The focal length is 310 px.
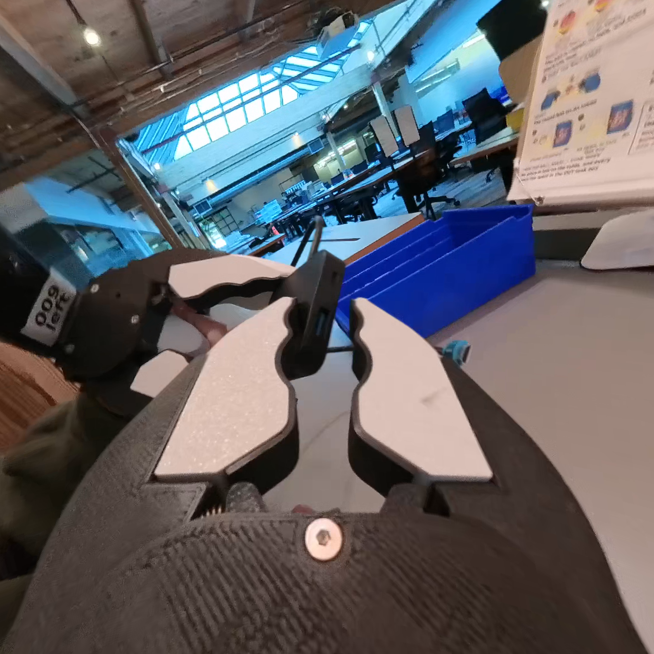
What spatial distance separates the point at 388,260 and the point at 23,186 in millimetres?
5963

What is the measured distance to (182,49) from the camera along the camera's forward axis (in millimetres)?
4273

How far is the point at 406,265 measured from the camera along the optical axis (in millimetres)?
611

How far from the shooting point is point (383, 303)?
1.343 feet

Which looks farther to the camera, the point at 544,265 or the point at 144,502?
the point at 544,265

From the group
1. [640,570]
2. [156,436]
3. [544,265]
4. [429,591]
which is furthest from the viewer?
[544,265]

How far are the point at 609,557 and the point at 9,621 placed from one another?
0.39 m

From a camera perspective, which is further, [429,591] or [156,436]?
[156,436]

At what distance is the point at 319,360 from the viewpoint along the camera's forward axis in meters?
0.14

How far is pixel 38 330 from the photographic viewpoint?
6.75 inches

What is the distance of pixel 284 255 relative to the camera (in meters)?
1.55

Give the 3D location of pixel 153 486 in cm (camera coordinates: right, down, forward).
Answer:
(-3.4, 3.1, 6.1)

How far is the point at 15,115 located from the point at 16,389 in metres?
5.22

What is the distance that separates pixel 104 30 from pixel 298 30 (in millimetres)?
2719

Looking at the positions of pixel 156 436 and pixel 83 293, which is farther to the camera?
pixel 83 293

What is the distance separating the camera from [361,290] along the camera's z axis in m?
0.60

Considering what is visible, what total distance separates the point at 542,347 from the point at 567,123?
0.905ft

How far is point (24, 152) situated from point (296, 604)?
6.11 meters

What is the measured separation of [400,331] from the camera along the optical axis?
0.11 metres

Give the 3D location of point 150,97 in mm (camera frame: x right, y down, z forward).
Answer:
(-2466, -3223, 4303)

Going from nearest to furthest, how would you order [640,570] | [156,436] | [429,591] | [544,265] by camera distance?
[429,591], [156,436], [640,570], [544,265]

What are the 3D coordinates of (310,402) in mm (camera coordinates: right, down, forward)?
(-23, 109, 458)

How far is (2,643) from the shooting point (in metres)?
0.22
